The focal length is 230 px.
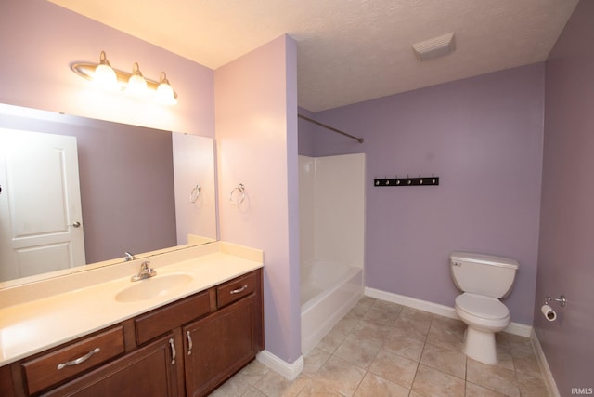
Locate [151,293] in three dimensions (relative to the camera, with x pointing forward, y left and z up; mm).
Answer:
(1502, 958, -624)

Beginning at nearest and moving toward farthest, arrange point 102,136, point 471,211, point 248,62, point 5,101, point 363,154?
1. point 5,101
2. point 102,136
3. point 248,62
4. point 471,211
5. point 363,154

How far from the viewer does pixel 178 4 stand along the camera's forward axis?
1.28 meters

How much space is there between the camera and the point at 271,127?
163cm

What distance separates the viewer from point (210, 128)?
1970 millimetres

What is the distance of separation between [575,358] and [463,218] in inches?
49.1

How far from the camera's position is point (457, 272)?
2.14m

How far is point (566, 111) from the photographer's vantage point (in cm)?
146

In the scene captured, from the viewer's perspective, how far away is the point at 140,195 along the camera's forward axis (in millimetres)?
1639

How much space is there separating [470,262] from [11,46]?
3.43m

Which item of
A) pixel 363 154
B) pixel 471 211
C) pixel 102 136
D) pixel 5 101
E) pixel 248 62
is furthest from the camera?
pixel 363 154

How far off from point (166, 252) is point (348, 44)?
6.73 feet

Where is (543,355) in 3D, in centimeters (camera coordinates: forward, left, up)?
(171, -185, -118)

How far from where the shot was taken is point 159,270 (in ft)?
5.41

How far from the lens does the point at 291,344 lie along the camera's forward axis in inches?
65.8

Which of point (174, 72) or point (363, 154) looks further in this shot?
point (363, 154)

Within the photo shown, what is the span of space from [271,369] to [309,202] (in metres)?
1.93

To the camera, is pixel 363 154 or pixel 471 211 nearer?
pixel 471 211

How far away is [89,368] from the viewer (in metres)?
0.98

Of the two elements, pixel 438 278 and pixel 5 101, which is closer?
pixel 5 101

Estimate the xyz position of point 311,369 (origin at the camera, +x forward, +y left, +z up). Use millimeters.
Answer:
(1740, -110, -1305)

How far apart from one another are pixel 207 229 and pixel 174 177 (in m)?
0.50

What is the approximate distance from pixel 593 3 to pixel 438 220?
175cm
